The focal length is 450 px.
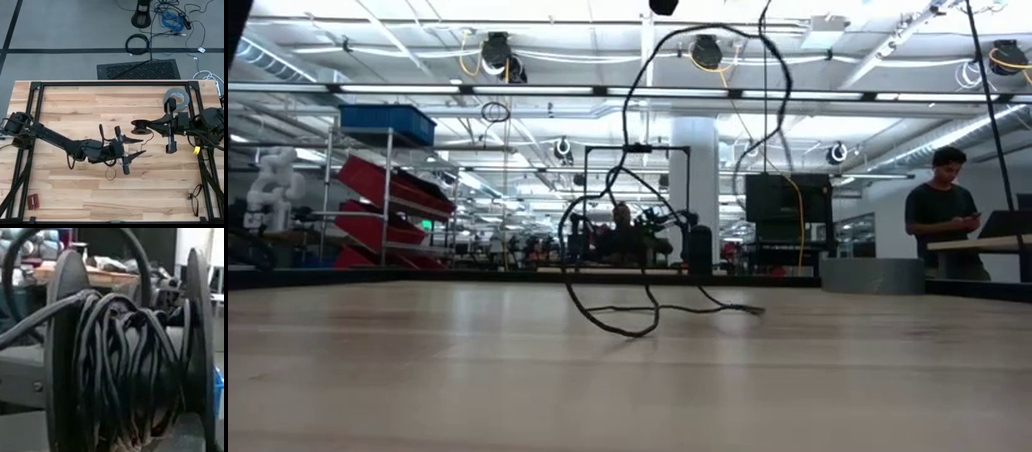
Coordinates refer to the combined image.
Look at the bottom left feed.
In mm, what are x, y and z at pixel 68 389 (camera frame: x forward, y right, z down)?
(123, -11, 13)

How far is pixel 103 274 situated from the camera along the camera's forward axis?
2.410 metres

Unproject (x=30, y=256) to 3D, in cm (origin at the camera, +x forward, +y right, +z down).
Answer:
(274.7, -46.7, -49.4)

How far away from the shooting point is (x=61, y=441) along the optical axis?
0.119 metres

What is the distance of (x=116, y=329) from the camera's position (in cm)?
12.6

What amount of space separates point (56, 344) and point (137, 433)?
1.29 inches

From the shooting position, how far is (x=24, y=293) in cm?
242.7

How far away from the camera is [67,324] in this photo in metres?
0.124

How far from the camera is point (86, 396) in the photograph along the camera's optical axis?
0.123 m

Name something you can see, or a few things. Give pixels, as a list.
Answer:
- thin black cord (122, 386)

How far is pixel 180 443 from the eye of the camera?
0.282 ft

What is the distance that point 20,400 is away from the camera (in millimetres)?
282
